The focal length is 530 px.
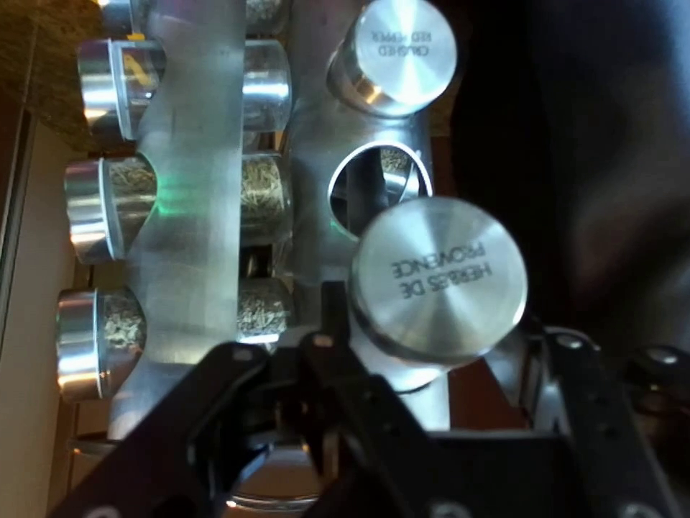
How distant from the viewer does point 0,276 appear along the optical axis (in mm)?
663

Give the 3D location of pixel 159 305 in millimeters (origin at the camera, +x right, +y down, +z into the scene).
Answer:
(-68, 17, 189)

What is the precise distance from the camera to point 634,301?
25.6 centimetres

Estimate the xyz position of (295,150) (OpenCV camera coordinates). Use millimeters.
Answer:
(-20, -45, 215)

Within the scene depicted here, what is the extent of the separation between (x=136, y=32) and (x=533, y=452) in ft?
0.753

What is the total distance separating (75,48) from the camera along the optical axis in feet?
1.548

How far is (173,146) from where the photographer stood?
202mm

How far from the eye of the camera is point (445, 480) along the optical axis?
0.247 feet

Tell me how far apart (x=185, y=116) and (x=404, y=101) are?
0.280 ft

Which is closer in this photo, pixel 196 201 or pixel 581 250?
pixel 196 201

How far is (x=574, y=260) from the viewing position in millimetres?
288

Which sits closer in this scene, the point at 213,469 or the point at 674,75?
the point at 213,469

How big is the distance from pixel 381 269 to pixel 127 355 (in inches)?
4.19

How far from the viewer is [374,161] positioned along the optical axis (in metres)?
0.206

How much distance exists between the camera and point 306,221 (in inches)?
8.02

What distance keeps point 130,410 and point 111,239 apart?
6.3cm

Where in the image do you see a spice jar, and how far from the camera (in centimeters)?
(440, 276), 12.9 centimeters

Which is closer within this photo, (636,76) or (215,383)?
(215,383)
